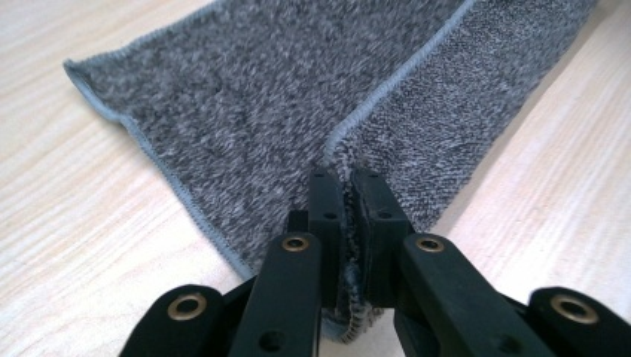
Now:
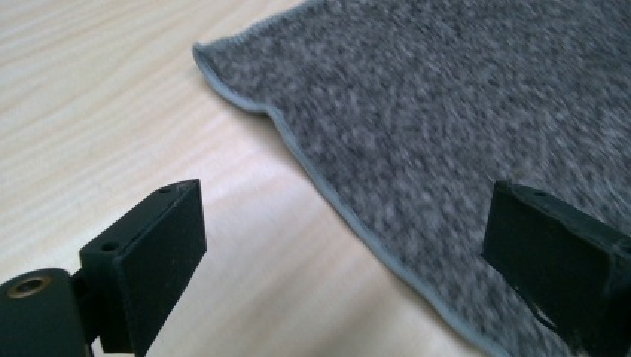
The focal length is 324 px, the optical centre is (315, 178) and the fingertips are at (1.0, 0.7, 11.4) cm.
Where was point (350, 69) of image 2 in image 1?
[223, 73]
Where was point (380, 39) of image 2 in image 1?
[258, 42]
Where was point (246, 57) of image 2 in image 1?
[122, 71]
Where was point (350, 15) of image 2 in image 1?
[236, 22]
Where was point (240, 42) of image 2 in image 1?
[121, 56]
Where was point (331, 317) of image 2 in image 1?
out of view
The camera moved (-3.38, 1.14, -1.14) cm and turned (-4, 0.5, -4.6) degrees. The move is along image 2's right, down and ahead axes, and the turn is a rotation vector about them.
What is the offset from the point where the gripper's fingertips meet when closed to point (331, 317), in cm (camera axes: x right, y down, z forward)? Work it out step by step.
Same point in image 1: out of view, so can't triangulate
Depth: about 12.7 cm
Right of the camera = (x - centre x) * depth / focal length = (331 - 315) * 12.7 / 324 = 0.6 cm
Down from the camera = (y - centre y) * depth / focal length = (317 - 178) * 12.7 / 324 = 5.4 cm
From the fingertips = (right, down, depth) - fingertips = (0.6, 5.4, 12.7) - (1.0, 0.7, 11.4) = (-0.4, 4.7, 1.3) cm
If I closed now, would that point be between the fingertips? no
